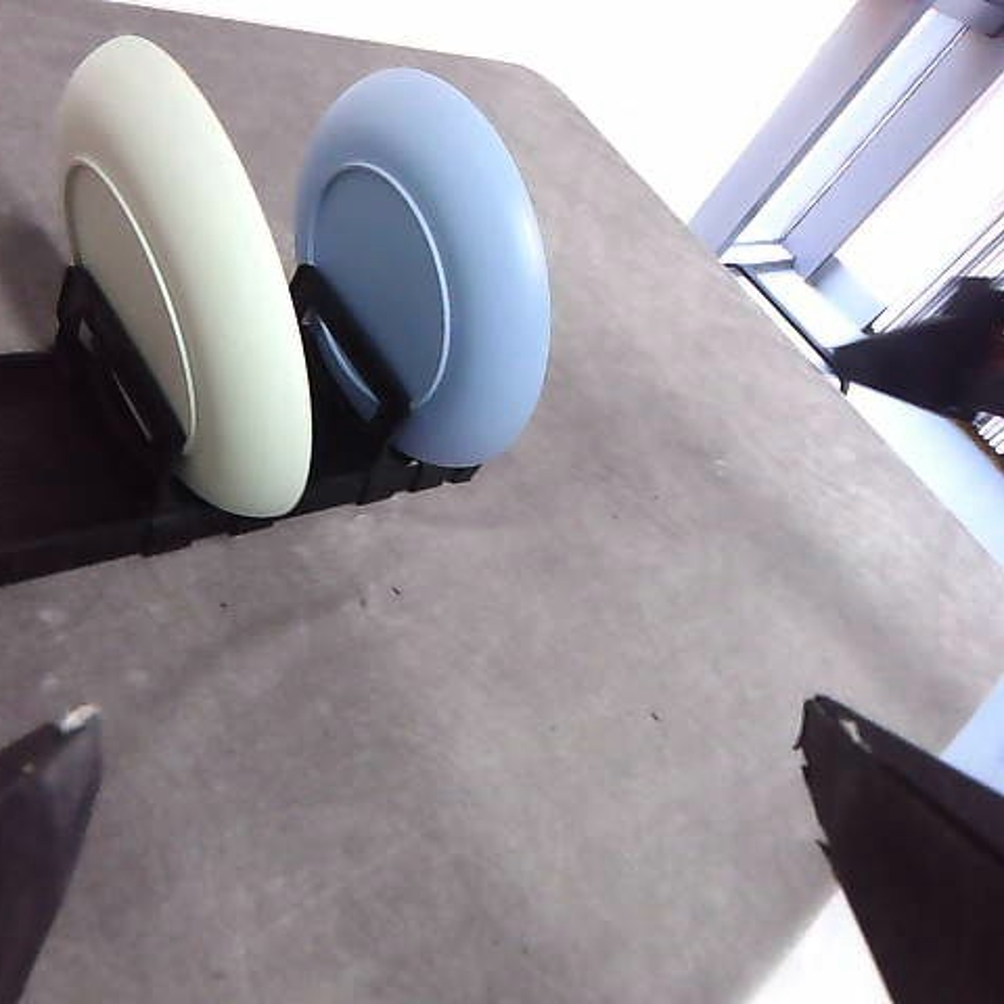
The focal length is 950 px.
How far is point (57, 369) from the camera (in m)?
0.467
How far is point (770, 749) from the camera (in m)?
0.573
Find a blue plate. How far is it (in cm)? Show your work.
Position in the image: (417, 214)
Endpoints: (345, 93), (521, 430)
Span in the image = √((521 − 345)² + (430 − 93)²) = 380 px
Physical span ≈ 18.3 cm
Distance = focal length × physical span ÷ span in the image = 950 × 18.3 ÷ 380 = 45.8 cm
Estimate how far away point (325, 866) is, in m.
0.386
